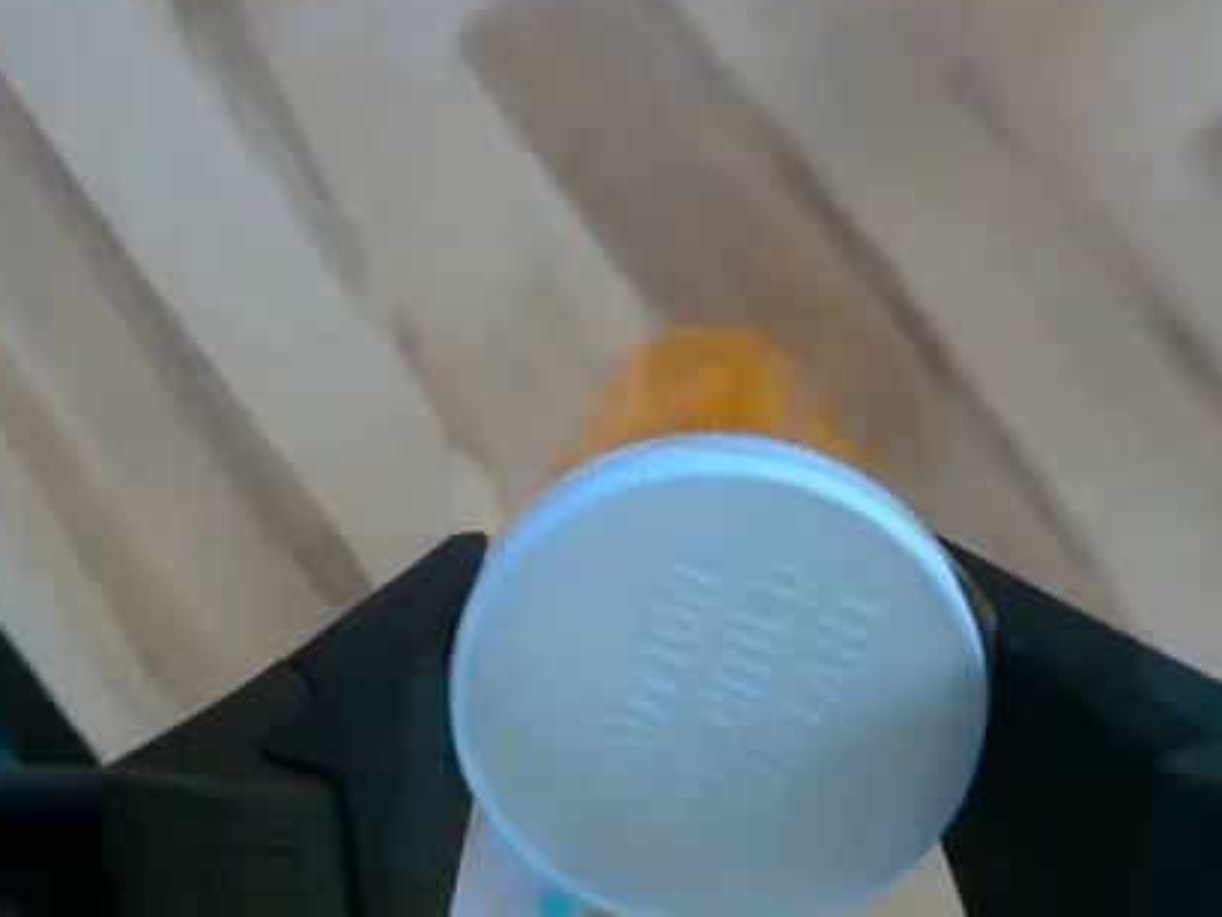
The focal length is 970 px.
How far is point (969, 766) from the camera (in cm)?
7.8
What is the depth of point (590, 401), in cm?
20.7
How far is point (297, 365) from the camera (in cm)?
21.8
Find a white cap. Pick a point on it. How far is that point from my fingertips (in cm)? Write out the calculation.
Where the fingertips would meet: at (693, 571), depth ≈ 10.9 cm
White cap: at (721, 646), depth ≈ 7.6 cm
Forward = object depth − fingertip depth = 7.6 − 10.9 = -3.3 cm
Right of the fingertips ≈ -0.1 cm
Down from the fingertips ≈ 0.0 cm
Distance = √(forward² + right² + down²) = √((-3.3)² + (-0.1)² + 0.0²) = 3.3 cm
